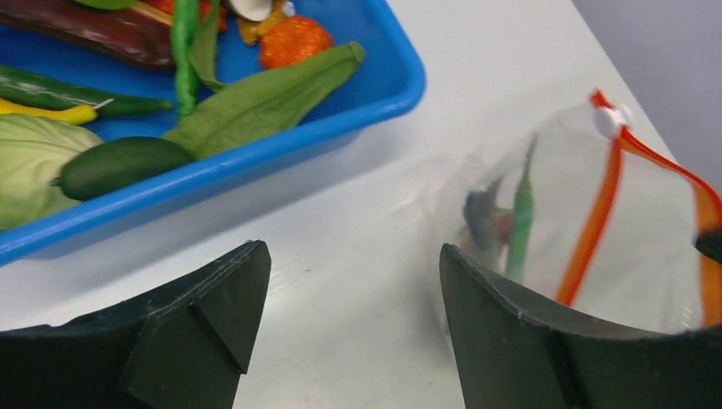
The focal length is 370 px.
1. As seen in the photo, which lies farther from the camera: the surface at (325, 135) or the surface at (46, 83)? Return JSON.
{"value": "surface at (46, 83)"}
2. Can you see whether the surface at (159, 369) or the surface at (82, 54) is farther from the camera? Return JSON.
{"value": "surface at (82, 54)"}
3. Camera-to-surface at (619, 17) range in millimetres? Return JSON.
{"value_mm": 607}
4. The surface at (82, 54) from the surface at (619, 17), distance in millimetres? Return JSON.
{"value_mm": 759}
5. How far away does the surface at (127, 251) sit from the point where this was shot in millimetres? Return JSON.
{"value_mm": 339}
